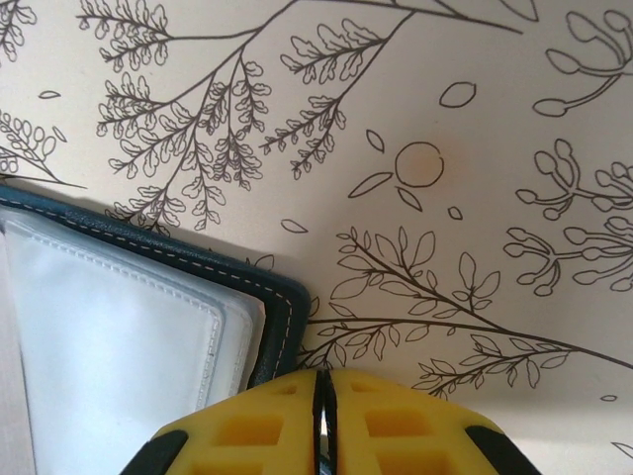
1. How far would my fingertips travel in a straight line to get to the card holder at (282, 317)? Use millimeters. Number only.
24
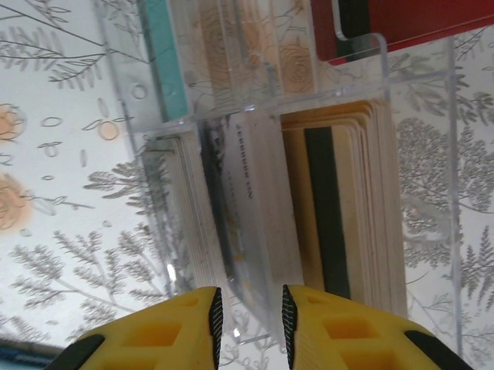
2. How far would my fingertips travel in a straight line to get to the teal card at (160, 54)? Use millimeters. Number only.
127
